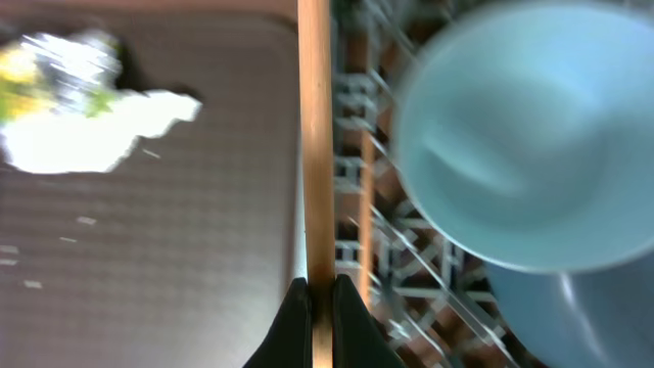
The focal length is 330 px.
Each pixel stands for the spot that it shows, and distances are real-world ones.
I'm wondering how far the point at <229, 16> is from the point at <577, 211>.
Best guess: 29.9 centimeters.
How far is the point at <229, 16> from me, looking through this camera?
The depth is 29.2 centimeters.
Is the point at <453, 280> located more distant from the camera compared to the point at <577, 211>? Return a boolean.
true
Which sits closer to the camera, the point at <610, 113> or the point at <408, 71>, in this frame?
Should be the point at <610, 113>.
